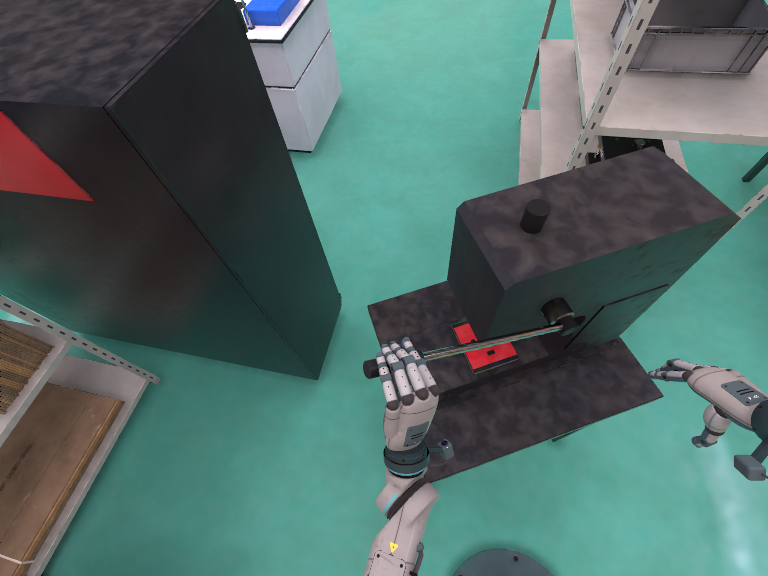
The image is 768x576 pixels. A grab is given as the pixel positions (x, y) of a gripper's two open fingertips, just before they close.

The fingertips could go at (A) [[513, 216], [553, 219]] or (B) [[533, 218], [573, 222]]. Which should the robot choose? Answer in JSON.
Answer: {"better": "A", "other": "finger_hits_object"}

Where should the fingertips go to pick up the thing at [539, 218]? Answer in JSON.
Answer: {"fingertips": [[516, 214], [550, 224]]}

